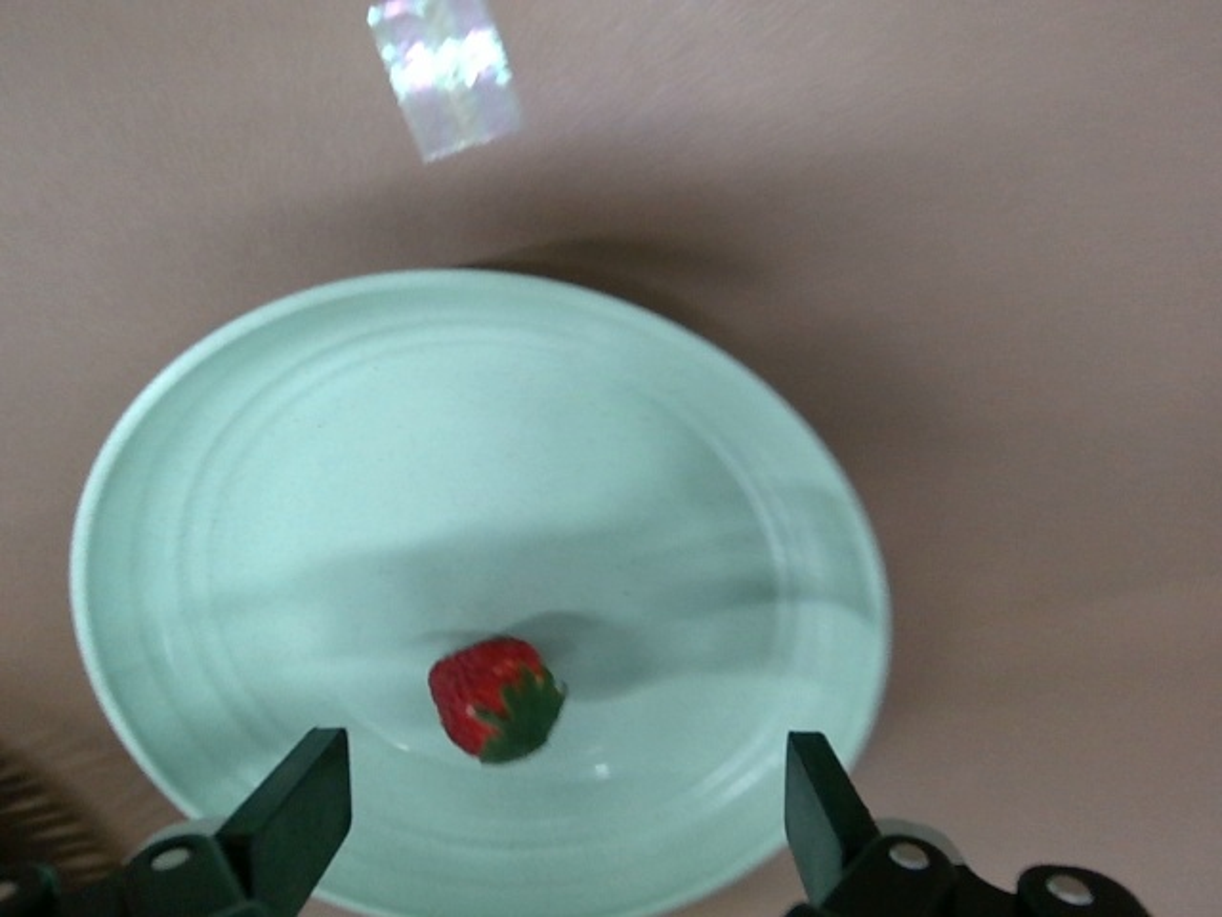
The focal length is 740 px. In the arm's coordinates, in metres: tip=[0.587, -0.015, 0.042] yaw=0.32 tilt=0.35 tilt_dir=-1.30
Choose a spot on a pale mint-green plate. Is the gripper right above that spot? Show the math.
Pale mint-green plate: at (392, 469)
Where the gripper would land: (580, 633)
Gap right in the picture: about -0.045 m
Gap up in the picture: about 0.050 m
Picture right, in the arm's axes = (cos(yaw), sin(yaw)) = (cos(0.32), sin(0.32)) = (0.949, 0.315)
Picture up, in the arm's axes = (-sin(yaw), cos(yaw)) = (-0.315, 0.949)
Move = gap right * picture right + gap up * picture up = -0.045 * (0.949, 0.315) + 0.050 * (-0.315, 0.949) = (-0.058, 0.033) m
Target = tip + move = (0.587, -0.015) + (-0.058, 0.033) = (0.529, 0.018) m
Distance to move = sqrt((-0.058)^2 + 0.033^2) = 0.067 m
Lined up (within 0.02 m)? 0.067 >= 0.02, so no
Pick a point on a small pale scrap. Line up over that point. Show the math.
Small pale scrap: at (440, 46)
Where the gripper would land: (580, 633)
Gap right in the picture: about -0.024 m
Gap up in the picture: about 0.141 m
Picture right, in the arm's axes = (cos(yaw), sin(yaw)) = (cos(0.32), sin(0.32)) = (0.949, 0.315)
Picture up, in the arm's axes = (-sin(yaw), cos(yaw)) = (-0.315, 0.949)
Move = gap right * picture right + gap up * picture up = -0.024 * (0.949, 0.315) + 0.141 * (-0.315, 0.949) = (-0.067, 0.126) m
Target = tip + move = (0.587, -0.015) + (-0.067, 0.126) = (0.520, 0.111) m
Distance to move = sqrt((-0.067)^2 + 0.126^2) = 0.143 m
Lined up before the move (within 0.02 m)? 0.143 >= 0.02, so no
